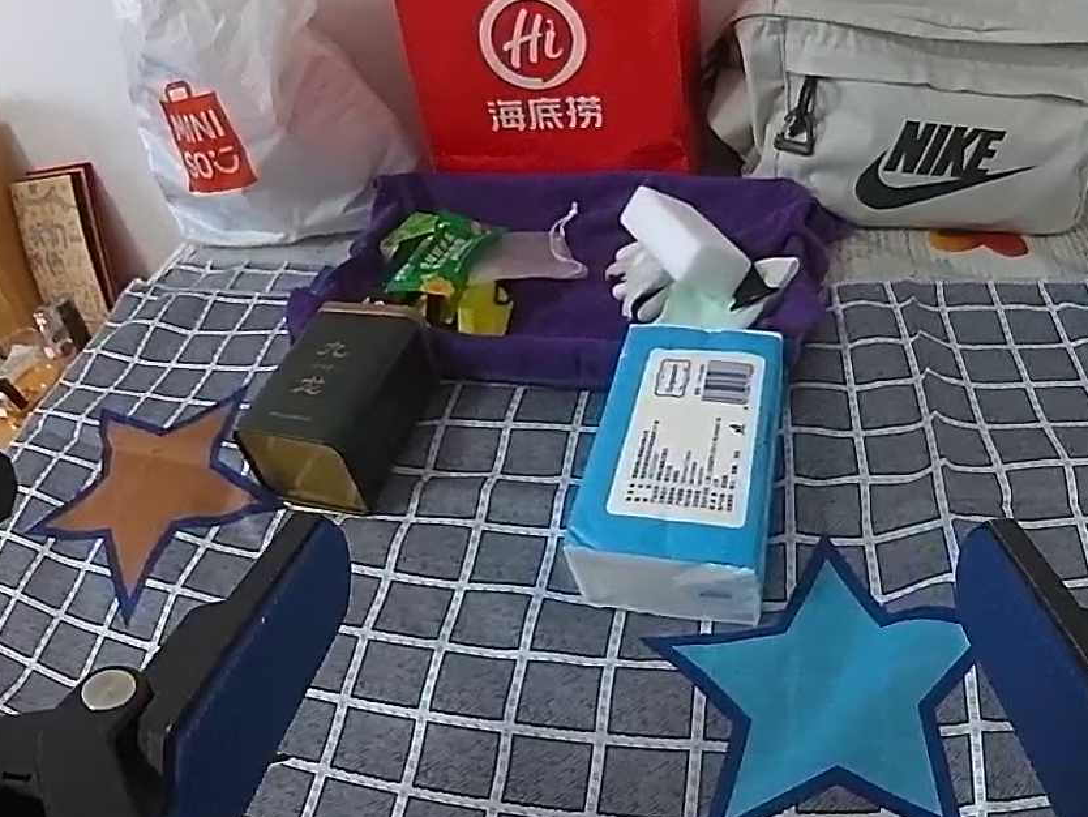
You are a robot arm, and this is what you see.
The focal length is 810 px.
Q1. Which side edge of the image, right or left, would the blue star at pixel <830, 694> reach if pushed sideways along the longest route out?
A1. Left

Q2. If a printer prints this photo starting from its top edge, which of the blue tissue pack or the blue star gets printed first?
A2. The blue tissue pack

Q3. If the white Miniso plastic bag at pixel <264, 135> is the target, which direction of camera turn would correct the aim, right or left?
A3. Left

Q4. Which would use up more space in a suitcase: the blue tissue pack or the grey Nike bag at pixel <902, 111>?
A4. The grey Nike bag

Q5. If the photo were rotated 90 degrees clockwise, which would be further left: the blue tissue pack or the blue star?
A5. The blue star

